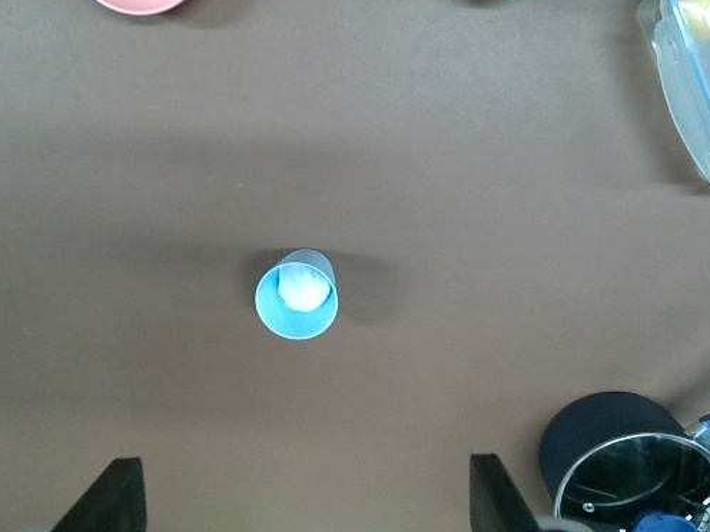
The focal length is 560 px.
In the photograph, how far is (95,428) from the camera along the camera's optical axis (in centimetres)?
66.6

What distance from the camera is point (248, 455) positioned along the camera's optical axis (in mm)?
666

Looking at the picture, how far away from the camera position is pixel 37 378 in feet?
2.125

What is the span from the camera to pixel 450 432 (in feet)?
2.106

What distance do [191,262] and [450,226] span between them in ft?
0.907

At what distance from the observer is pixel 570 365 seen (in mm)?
608

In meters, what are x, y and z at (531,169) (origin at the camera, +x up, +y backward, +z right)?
(0.095, -0.544, 0.173)

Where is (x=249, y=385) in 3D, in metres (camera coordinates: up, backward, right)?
(-0.137, -0.636, -0.121)

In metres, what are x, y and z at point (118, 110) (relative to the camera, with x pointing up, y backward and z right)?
(0.155, -0.546, -0.237)

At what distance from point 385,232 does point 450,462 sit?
290 millimetres

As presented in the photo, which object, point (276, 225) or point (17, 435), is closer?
point (276, 225)

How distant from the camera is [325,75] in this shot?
0.526m

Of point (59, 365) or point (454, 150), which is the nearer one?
point (454, 150)

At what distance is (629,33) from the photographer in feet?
1.647

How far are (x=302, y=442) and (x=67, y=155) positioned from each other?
16.16 inches

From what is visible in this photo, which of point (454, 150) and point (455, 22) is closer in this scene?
point (455, 22)

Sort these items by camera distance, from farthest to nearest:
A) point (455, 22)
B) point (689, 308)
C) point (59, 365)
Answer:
point (59, 365) → point (689, 308) → point (455, 22)

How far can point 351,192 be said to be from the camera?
560 mm

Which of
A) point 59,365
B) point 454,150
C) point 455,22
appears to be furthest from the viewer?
point 59,365

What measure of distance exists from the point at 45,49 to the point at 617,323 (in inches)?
25.42

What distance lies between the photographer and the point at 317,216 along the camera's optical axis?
1.870ft

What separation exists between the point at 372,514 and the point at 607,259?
409mm

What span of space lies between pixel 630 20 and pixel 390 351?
15.62 inches
